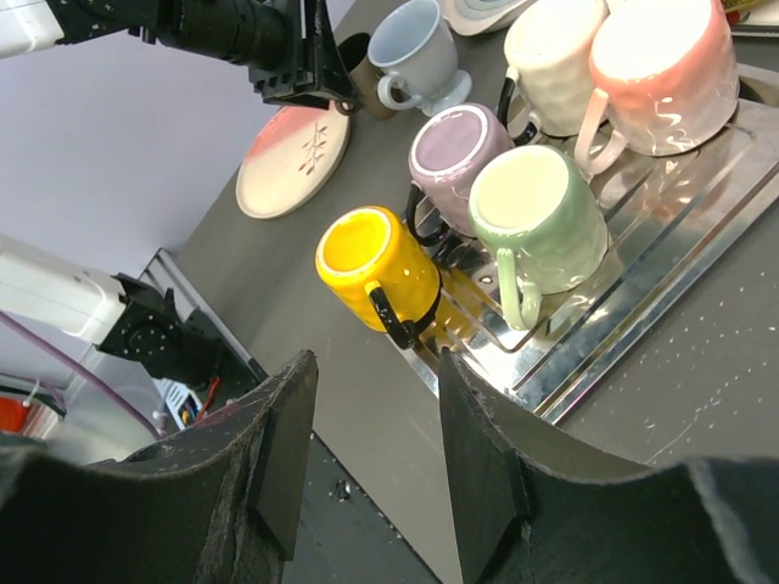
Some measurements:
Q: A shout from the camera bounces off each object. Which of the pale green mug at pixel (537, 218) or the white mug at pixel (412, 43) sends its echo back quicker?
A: the pale green mug
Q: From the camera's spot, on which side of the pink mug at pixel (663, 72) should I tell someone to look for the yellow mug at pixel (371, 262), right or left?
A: left
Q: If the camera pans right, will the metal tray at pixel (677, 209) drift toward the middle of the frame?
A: yes
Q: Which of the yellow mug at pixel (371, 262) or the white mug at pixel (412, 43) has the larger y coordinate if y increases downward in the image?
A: the yellow mug
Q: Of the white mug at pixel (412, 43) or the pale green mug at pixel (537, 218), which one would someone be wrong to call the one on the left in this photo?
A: the pale green mug
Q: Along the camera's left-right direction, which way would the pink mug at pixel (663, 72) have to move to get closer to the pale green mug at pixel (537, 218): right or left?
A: left
